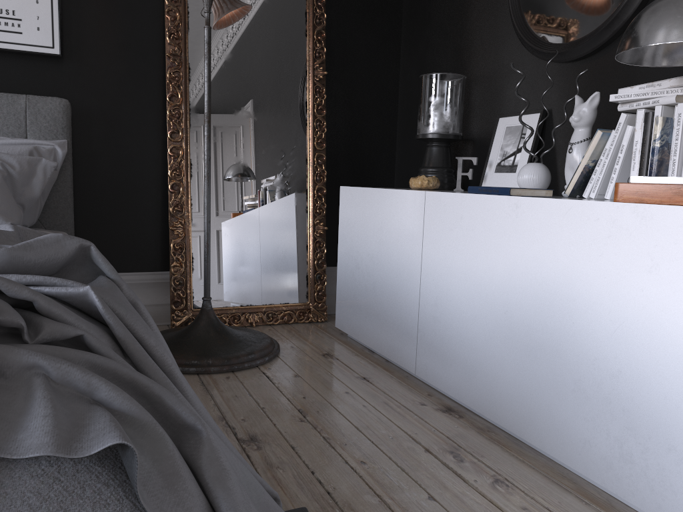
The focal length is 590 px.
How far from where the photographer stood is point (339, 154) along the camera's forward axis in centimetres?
397

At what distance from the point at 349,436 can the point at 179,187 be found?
1.94 metres

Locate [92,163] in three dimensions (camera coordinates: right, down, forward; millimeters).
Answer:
(-1417, -597, 3364)

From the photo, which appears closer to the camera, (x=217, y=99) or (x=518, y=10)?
(x=518, y=10)

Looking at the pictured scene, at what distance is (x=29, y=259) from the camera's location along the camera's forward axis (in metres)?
1.26

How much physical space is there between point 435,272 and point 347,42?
2043 millimetres

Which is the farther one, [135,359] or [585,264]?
[585,264]

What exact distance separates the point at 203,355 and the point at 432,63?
2268 mm

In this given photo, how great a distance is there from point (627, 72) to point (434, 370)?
4.80 feet

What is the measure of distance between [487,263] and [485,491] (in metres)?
0.82

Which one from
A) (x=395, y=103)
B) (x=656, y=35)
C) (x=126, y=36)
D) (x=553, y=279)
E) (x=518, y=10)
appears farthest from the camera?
(x=395, y=103)

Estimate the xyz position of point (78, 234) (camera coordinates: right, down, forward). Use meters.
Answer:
(-1.51, -0.19, 3.39)

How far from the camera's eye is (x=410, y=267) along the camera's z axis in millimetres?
2731

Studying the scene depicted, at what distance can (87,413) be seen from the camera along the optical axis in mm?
987

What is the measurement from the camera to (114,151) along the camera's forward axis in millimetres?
3401

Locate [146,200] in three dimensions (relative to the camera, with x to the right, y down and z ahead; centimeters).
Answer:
(-116, -40, 351)

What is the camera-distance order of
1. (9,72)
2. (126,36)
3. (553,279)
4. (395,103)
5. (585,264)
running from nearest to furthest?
(585,264)
(553,279)
(9,72)
(126,36)
(395,103)

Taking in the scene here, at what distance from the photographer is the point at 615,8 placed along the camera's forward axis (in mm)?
2410

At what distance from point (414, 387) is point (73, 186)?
2.13m

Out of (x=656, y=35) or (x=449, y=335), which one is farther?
(x=449, y=335)

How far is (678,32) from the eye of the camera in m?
1.48

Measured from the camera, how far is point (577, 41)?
258cm

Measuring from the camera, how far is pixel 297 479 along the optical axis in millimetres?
1826
